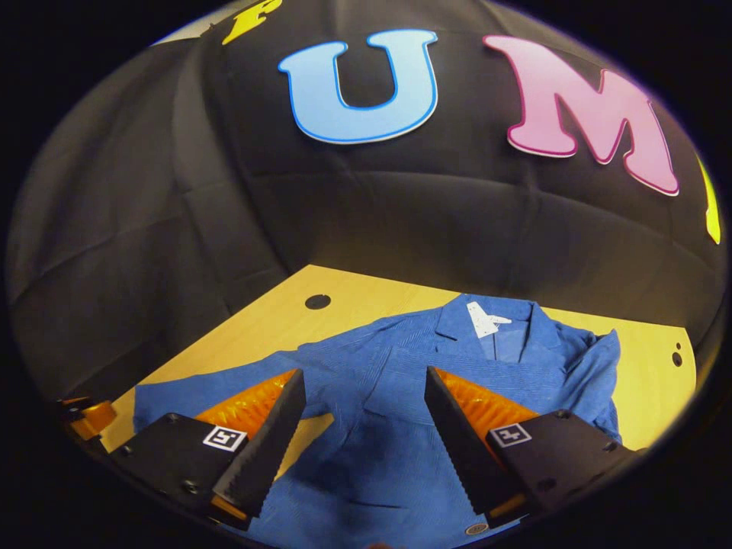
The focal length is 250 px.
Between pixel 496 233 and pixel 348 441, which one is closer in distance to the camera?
pixel 348 441

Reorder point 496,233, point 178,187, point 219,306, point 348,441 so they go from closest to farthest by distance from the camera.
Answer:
1. point 348,441
2. point 496,233
3. point 178,187
4. point 219,306

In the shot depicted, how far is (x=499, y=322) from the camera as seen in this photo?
39.1 centimetres

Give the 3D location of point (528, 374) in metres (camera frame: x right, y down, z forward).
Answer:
(0.238, 0.164, 0.271)

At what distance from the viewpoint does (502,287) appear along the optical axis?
44.5 cm

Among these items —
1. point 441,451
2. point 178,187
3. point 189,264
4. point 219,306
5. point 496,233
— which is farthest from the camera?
point 219,306

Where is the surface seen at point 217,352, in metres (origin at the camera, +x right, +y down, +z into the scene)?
(-0.275, 0.163, 0.372)

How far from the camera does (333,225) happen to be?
1.778 ft

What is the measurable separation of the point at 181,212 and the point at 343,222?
47.2 centimetres

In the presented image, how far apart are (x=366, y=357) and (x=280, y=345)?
0.514 feet

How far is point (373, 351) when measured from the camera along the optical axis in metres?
0.360

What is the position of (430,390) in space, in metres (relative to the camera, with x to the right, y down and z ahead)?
(0.040, 0.081, 0.132)

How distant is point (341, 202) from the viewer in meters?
0.497

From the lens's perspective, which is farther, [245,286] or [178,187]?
[245,286]

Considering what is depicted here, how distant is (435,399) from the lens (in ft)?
0.394

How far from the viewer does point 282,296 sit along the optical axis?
532 millimetres

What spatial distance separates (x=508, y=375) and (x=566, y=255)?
270 mm

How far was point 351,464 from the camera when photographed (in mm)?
187

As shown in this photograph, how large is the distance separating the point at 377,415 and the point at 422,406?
0.057 meters

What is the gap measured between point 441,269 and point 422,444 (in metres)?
0.377

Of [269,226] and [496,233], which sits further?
[269,226]

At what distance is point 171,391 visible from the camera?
0.271m

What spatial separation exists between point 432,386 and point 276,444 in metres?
0.095
